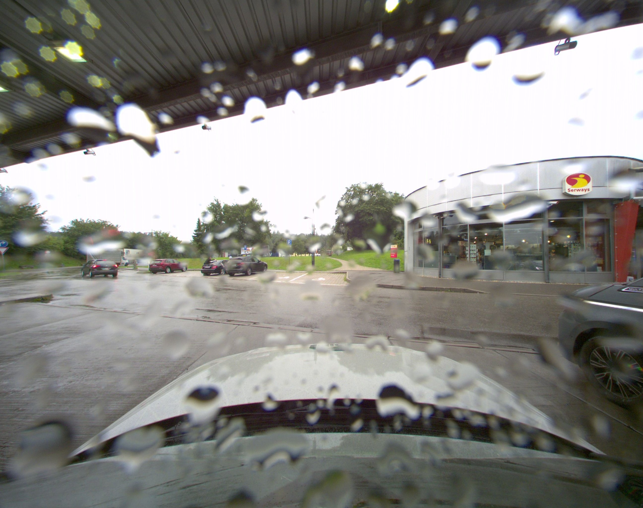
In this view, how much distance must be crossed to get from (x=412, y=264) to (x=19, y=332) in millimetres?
17074

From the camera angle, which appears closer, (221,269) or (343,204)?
(221,269)

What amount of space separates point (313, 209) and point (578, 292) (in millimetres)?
22097

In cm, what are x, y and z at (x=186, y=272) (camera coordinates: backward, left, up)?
(-2896, 1684, -236)

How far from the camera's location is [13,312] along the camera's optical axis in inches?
270

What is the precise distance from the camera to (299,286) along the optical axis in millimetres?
12341

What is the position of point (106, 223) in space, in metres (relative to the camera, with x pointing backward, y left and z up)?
(-60.49, 55.27, 7.14)

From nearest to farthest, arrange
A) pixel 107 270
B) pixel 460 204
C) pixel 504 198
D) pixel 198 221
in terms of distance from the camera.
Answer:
pixel 504 198 < pixel 460 204 < pixel 107 270 < pixel 198 221

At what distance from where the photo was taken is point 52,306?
24.7 ft

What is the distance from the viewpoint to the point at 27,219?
3989 cm

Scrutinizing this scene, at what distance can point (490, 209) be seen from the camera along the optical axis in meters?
12.0

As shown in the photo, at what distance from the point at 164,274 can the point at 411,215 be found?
81.0ft

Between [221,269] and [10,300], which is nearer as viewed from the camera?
[10,300]

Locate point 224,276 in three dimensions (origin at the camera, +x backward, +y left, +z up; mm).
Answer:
(-20457, 8644, -1998)

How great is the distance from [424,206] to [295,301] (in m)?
10.7

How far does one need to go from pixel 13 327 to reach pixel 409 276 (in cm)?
1458

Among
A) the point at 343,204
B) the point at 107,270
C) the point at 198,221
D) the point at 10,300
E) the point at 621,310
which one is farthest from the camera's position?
the point at 198,221

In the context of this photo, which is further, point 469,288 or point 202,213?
point 202,213

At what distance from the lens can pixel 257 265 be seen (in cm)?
2201

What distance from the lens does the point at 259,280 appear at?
1641 centimetres

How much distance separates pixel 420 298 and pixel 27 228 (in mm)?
62445

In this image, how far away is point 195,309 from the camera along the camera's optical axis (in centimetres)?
702

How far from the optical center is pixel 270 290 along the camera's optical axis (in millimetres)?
10665
